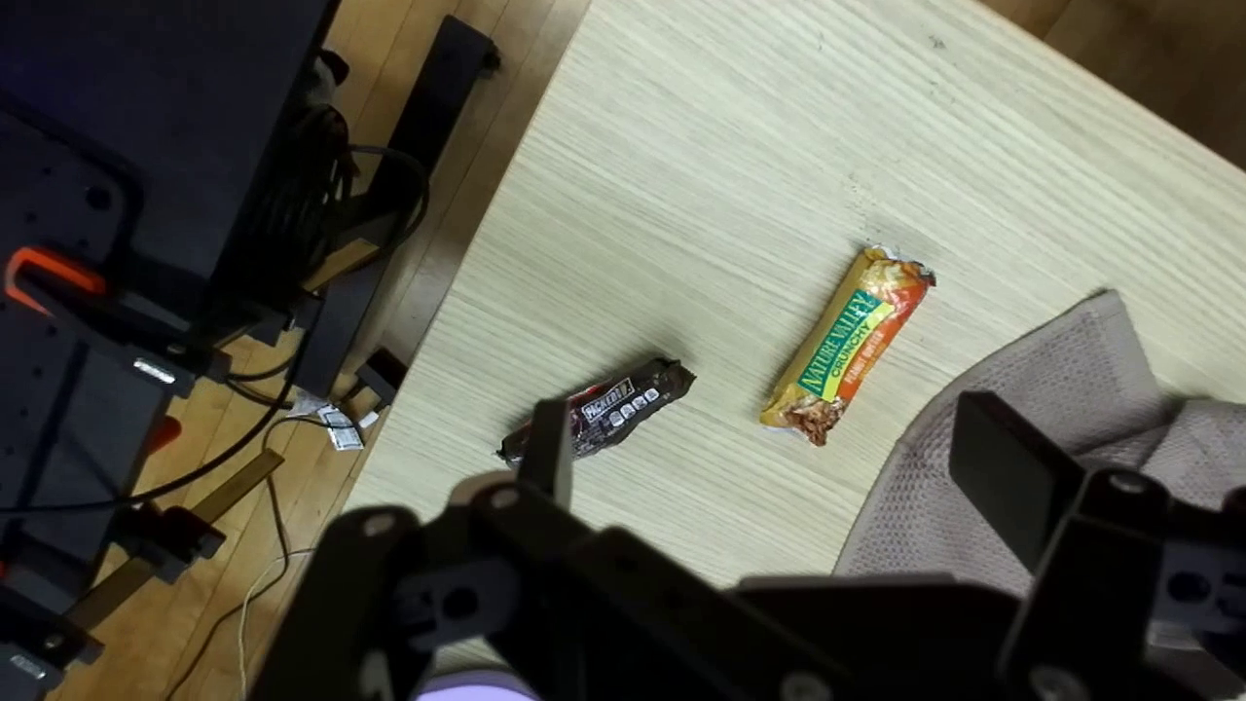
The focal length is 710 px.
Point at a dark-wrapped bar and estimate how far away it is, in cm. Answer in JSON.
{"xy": [623, 405], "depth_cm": 41.5}
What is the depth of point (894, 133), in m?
0.40
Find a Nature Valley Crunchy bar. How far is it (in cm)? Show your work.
Location: (847, 346)
Edge pixels: (785, 428), (903, 259)
Size in pixels = √((903 - 785)² + (428 - 259)²) = 206 px
Actual size ≈ 12.0 cm
Distance from the camera = focal length × actual size / size in pixels = 710 × 12.0 / 206 = 41.4 cm
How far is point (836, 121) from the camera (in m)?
0.40
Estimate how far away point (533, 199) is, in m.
0.41
